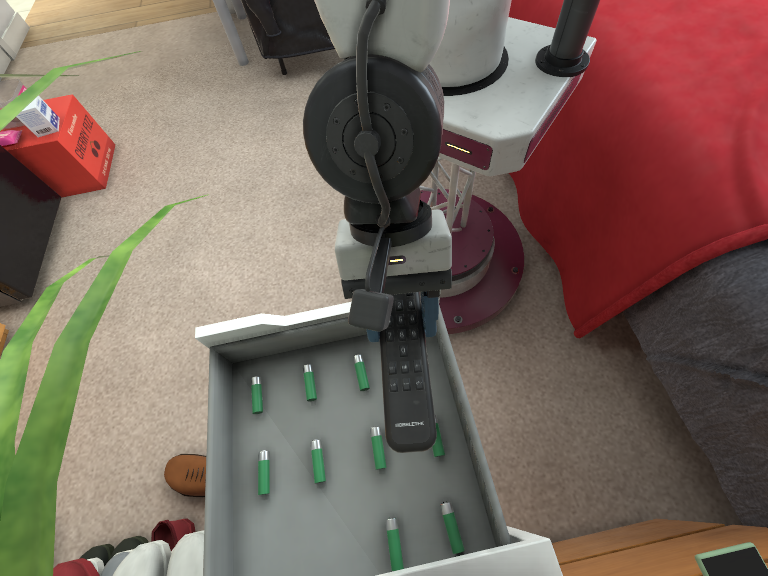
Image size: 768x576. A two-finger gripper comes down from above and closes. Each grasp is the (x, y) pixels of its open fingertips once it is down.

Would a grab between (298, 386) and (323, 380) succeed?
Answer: Yes

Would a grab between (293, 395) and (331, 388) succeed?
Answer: Yes

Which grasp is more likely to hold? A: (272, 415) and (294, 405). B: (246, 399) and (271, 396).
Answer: B

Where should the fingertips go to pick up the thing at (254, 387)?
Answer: [[246, 398], [270, 393]]

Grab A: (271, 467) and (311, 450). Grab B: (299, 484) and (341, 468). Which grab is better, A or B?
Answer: B

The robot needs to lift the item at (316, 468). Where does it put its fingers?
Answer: [[305, 464], [333, 458]]

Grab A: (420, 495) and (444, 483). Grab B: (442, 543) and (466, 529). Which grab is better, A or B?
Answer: B

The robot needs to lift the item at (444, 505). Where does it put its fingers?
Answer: [[436, 529], [466, 521]]

